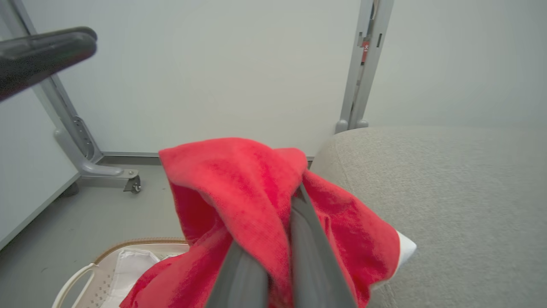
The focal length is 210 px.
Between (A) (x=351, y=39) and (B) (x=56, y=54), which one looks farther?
(A) (x=351, y=39)

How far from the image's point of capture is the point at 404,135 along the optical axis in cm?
39.7

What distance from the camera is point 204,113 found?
726mm

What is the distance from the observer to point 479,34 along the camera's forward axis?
549 mm

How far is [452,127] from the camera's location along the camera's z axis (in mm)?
433

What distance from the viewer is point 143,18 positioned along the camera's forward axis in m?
0.565

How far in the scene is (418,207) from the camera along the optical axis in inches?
10.24

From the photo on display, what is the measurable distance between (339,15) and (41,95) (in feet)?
2.925

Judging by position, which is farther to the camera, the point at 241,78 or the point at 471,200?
the point at 241,78

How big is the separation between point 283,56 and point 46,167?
0.798 meters

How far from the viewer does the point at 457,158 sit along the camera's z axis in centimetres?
32.4

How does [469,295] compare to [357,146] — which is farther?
[357,146]

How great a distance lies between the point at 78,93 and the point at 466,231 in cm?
104.6

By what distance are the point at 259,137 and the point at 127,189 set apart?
49.4cm

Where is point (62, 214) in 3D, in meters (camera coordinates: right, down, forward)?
(-0.718, 0.210, 0.684)

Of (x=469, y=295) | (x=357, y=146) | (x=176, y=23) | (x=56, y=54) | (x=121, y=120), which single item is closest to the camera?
(x=56, y=54)

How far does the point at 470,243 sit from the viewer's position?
0.212 meters

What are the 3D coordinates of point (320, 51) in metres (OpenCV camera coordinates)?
(0.138, -0.292, 0.600)

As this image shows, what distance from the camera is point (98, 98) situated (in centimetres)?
70.7

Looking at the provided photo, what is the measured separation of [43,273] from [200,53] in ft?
2.435

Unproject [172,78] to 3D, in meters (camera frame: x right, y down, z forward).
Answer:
(-0.318, -0.236, 0.660)

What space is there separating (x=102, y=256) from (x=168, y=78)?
512mm

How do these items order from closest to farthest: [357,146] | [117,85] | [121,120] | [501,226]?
[501,226] < [357,146] < [117,85] < [121,120]
